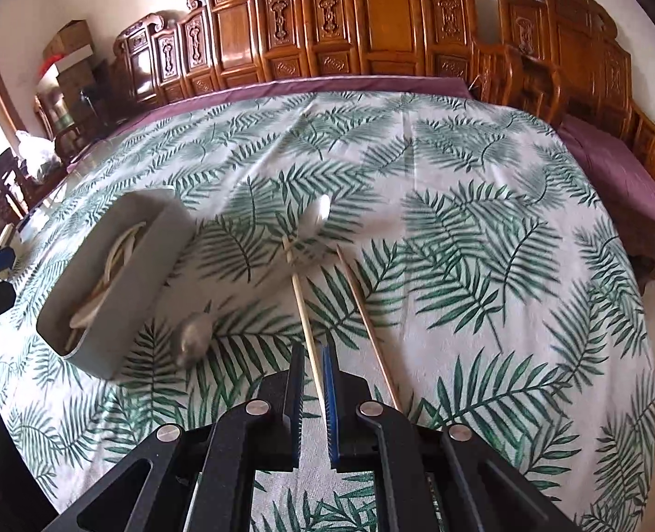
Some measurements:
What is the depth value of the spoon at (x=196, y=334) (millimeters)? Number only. 209
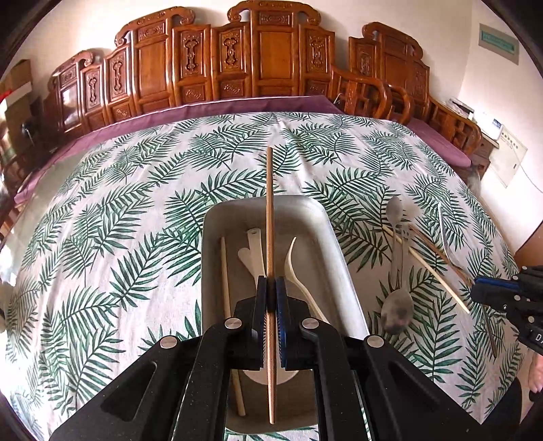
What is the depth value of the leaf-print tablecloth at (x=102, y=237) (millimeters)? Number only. 240
